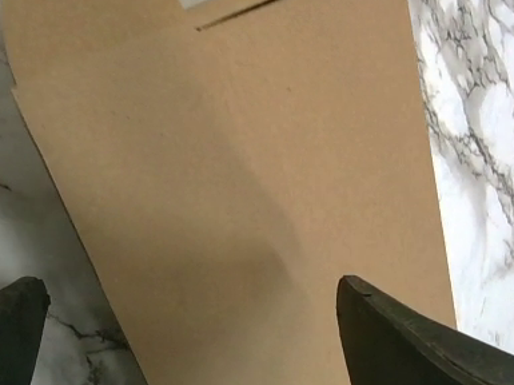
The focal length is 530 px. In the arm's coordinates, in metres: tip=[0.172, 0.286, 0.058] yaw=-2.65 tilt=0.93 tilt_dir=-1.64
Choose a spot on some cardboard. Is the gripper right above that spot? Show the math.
Cardboard: pixel (234, 143)
Going straight down, the gripper lands at: (187, 290)
Gap right in the picture: about 0.009 m
Gap up in the picture: about 0.040 m
Picture right, in the arm's axes = (cos(yaw), sin(yaw)) = (cos(-2.65), sin(-2.65)) = (-0.882, -0.472)
Picture up, in the arm's axes = (-sin(yaw), cos(yaw)) = (0.472, -0.882)
Move = gap right * picture right + gap up * picture up = 0.009 * (-0.882, -0.472) + 0.040 * (0.472, -0.882) = (0.011, -0.040) m
Goal = tip + move = (0.172, 0.286) + (0.011, -0.040) = (0.183, 0.246) m
Distance to move = sqrt(0.011^2 + (-0.040)^2) = 0.041 m
Lined up (within 0.02 m)? 0.041 >= 0.02, so no
